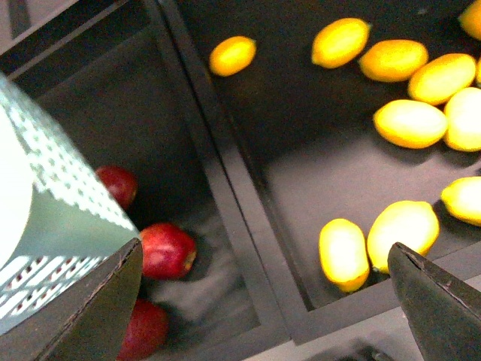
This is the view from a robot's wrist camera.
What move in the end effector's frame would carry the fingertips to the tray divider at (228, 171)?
25 mm to the left, 123 mm down, 291 mm forward
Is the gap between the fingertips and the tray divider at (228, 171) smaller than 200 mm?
No
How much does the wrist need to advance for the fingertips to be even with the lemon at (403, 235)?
Around 174 mm
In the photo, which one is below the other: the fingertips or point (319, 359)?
Point (319, 359)
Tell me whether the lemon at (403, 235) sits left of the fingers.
No
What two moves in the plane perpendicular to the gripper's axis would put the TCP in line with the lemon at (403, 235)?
165 mm to the right, 137 mm down
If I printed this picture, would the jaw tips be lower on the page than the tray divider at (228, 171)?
Yes
